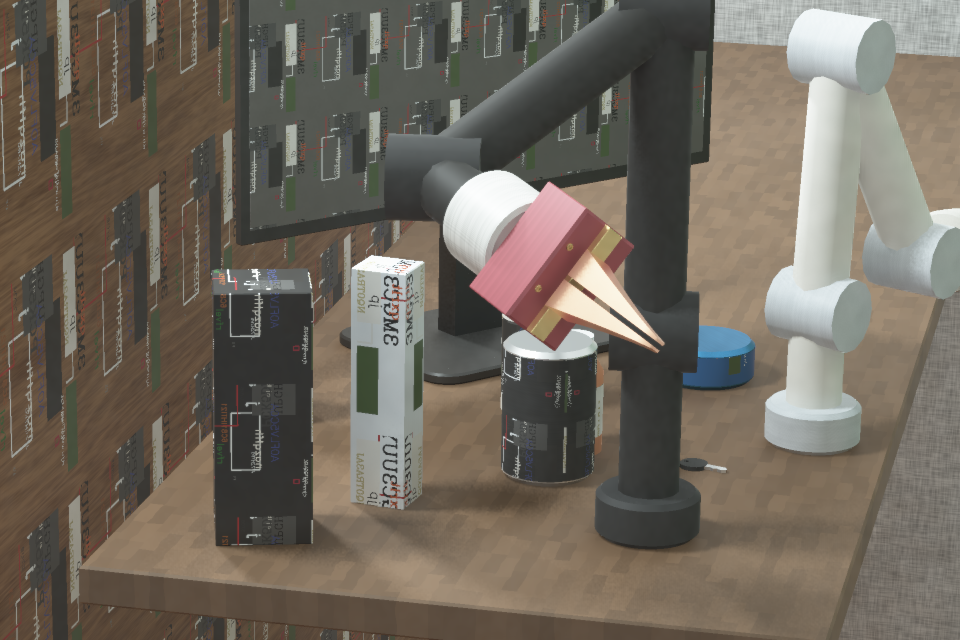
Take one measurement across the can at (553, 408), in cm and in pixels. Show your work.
Physical size ≈ 7.3 cm
Edge pixels: (502, 407), (595, 409)
Size in pixels = √((595 - 502)² + (409 - 407)²) = 93 px
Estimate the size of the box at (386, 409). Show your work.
Physical size ≈ 19.3 cm
Edge pixels: (386, 507), (388, 258)
Size in pixels = √((388 - 386)² + (507 - 258)²) = 249 px
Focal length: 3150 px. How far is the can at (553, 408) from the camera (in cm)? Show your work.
Depth = focal length × physical size / size in pixels = 3150 × 7.3 / 93 = 247.3 cm
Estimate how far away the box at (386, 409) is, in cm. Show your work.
Depth = focal length × physical size / size in pixels = 3150 × 19.3 / 249 = 244.2 cm
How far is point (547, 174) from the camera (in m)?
2.822
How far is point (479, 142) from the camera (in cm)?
218.7
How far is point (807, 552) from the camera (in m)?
2.343
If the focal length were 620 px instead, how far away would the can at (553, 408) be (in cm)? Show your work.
Depth = focal length × physical size / size in pixels = 620 × 7.3 / 93 = 48.7 cm
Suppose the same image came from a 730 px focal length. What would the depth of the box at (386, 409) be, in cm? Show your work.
Depth = focal length × physical size / size in pixels = 730 × 19.3 / 249 = 56.6 cm
